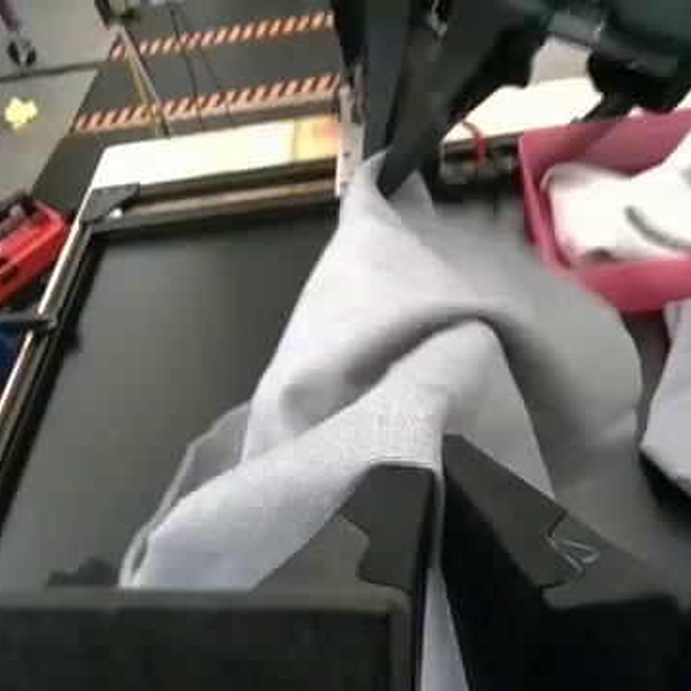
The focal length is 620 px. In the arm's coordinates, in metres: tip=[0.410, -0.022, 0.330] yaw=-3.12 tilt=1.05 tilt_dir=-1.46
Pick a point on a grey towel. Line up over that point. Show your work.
Grey towel: at (400, 446)
Going straight down, the gripper lands: below the picture
Error right in the picture ≈ -0.005 m
Error up in the picture ≈ -0.004 m
Picture right, in the arm's axes = (cos(yaw), sin(yaw)) = (cos(-3.12), sin(-3.12)) = (-1.000, -0.022)
Picture up, in the arm's axes = (-sin(yaw), cos(yaw)) = (0.022, -1.000)
Move = error right × picture right + error up × picture up = -0.005 × (-1.000, -0.022) + (-0.004) × (0.022, -1.000) = (0.005, 0.004) m
Target = tip + move = (0.410, -0.022) + (0.005, 0.004) = (0.415, -0.018) m
Distance to move = √(0.005² + 0.004²) = 0.006 m
Lined up before the move (within 0.02 m)? 0.006 < 0.02, so yes
